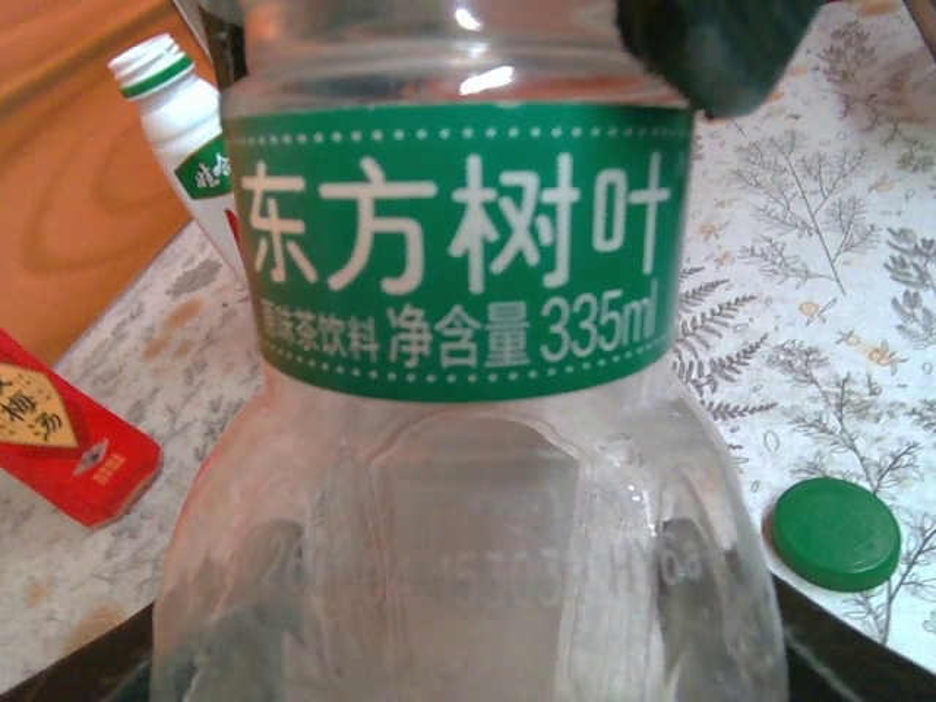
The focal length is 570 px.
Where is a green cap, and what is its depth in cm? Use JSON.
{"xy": [837, 534], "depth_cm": 20.3}
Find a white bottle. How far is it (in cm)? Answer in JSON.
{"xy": [154, 72], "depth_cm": 28.5}
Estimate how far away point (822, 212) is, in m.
0.327
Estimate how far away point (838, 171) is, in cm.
34.6
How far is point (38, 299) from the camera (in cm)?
56.2
